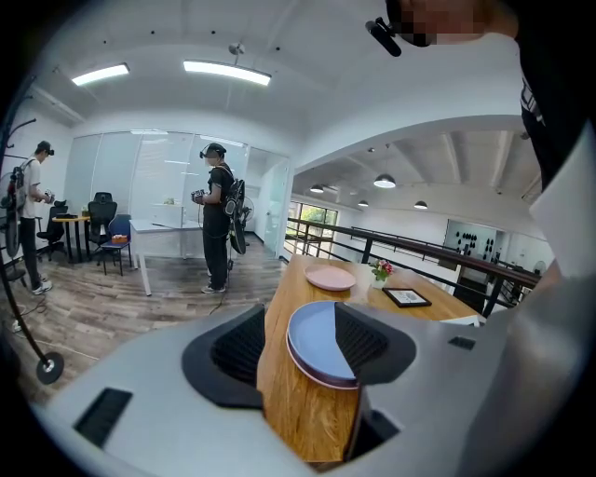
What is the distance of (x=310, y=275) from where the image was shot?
675 mm

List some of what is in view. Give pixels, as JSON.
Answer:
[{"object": "pink plate", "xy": [317, 374]}]

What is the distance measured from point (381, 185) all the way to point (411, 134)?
2.046 metres

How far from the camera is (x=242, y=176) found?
2527 mm

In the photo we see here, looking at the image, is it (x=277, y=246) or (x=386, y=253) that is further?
(x=386, y=253)

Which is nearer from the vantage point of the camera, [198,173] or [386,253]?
[198,173]

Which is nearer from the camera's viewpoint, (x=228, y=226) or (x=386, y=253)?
(x=228, y=226)

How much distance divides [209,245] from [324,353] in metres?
1.564

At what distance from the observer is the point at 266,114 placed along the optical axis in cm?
235.1

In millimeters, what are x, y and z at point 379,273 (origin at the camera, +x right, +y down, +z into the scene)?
(374, 164, 588)

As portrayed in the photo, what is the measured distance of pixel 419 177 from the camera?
4136mm

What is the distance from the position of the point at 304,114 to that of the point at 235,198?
294.4cm

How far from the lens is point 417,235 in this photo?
203.16 inches

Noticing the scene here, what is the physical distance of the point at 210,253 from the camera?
143.0cm

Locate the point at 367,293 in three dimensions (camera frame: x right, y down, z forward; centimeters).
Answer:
(31.1, 24.9, 57.5)

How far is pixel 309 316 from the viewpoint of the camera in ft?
1.180

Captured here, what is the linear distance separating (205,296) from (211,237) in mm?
721

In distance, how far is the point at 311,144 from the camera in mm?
2528
